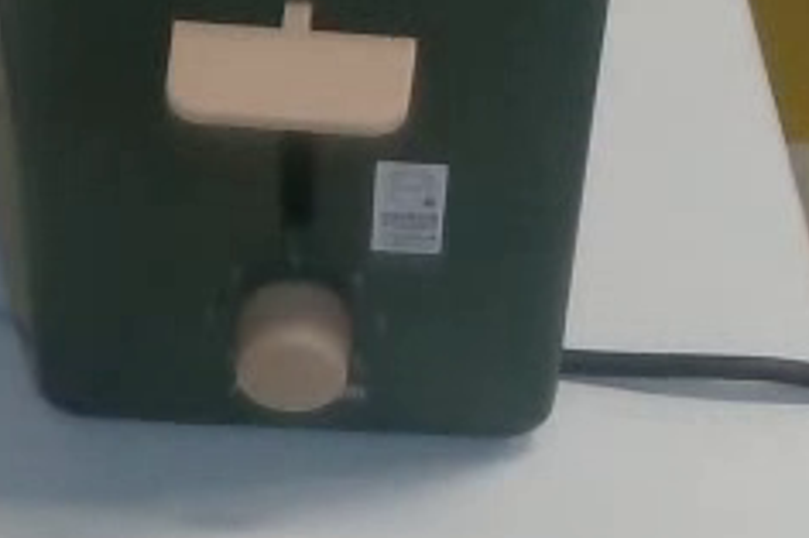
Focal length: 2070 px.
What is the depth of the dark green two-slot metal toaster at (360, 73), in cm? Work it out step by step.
True span ≈ 12.5 cm
Edge pixels: (8, 73), (594, 73)
Apparent span = 594 − 8 = 586 px
Depth = focal length × true span / apparent span = 2070 × 12.5 / 586 = 44.2 cm
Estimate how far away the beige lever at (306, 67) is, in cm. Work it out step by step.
True span ≈ 4.8 cm
Edge pixels: (173, 58), (412, 75)
Apparent span = √((412 − 173)² + (75 − 58)²) = 240 px
Depth = focal length × true span / apparent span = 2070 × 4.8 / 240 = 41.4 cm
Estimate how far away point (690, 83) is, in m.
0.630
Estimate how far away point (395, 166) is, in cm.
45.6
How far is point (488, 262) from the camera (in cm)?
47.9
